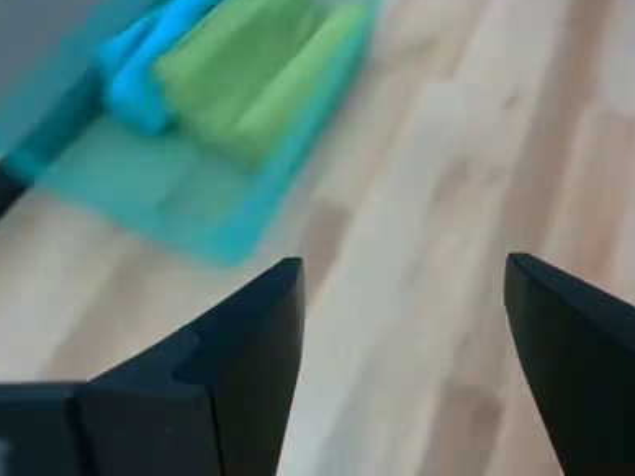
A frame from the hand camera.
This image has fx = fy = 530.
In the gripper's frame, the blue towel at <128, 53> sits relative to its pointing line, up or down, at 0.015 m up.
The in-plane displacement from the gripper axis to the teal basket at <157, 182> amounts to 0.154 m left and 0.073 m down.
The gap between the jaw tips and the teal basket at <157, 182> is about 0.318 m.
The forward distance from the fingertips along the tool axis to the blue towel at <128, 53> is 0.307 m.
